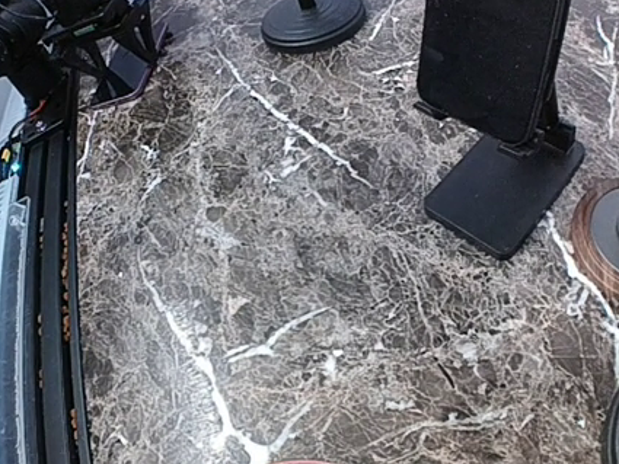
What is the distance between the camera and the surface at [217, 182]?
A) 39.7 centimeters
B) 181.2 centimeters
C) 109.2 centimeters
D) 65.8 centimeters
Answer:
A
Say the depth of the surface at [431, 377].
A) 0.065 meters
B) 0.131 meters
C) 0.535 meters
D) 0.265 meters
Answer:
D
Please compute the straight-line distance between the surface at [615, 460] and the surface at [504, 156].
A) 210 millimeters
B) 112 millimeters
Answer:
A
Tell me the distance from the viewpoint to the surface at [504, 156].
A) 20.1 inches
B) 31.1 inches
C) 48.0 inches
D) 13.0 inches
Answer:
D
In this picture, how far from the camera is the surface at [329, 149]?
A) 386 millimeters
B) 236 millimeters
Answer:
A
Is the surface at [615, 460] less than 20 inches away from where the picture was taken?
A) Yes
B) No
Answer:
A
